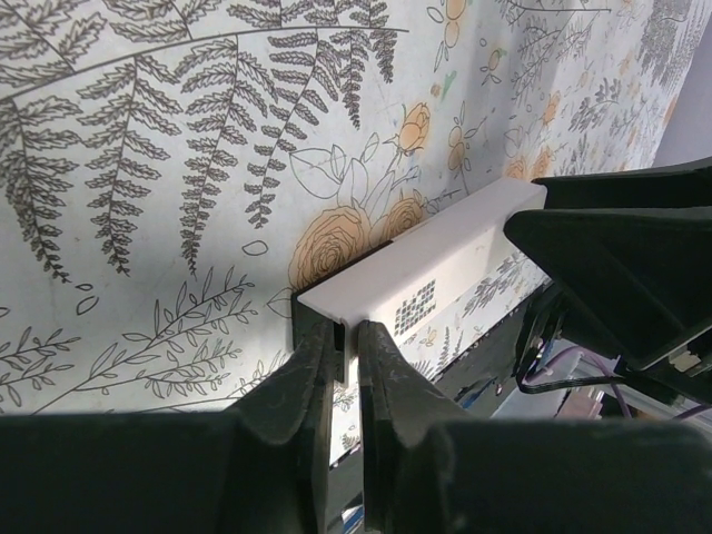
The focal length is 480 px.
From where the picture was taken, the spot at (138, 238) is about 11 cm away.
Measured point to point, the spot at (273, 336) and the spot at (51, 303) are 7 cm apart.
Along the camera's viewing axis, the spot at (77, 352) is 11 cm out.
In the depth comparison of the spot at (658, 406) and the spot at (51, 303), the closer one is the spot at (51, 303).
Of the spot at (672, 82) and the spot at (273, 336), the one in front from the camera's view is the spot at (273, 336).
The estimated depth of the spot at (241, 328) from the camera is 14 cm.
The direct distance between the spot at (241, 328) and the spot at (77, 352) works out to 5 cm.
